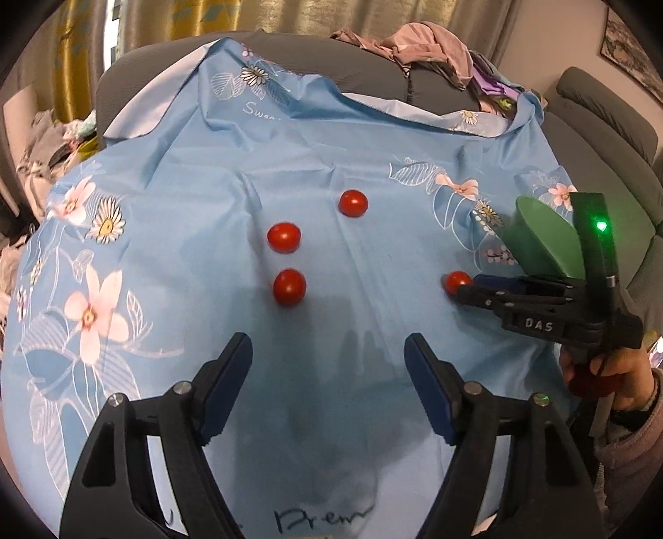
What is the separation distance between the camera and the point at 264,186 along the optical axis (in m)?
0.263

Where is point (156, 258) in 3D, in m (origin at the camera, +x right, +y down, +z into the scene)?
(-0.159, -0.012, 0.190)

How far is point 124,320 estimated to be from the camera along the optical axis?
149 millimetres

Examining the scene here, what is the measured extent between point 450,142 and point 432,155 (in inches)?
6.54

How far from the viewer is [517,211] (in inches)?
9.76

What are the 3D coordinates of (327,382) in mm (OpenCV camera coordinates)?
(-3, 77, 162)

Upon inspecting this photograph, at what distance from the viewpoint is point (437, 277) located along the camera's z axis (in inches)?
9.74

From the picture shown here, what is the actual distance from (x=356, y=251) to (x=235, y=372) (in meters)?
0.181

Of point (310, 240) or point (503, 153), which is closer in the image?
point (310, 240)

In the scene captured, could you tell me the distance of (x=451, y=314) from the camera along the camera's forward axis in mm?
219

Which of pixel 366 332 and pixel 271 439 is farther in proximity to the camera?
pixel 366 332

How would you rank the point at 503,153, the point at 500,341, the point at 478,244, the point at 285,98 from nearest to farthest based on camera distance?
the point at 500,341 → the point at 478,244 → the point at 285,98 → the point at 503,153

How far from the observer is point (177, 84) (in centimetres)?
32.2

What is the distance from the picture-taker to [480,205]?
1.223 feet

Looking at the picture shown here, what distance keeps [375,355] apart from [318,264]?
0.095 metres

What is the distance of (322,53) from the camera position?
414mm

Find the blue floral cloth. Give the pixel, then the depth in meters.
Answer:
(186,173), 0.236 meters

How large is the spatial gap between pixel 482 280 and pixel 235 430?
9.87 inches
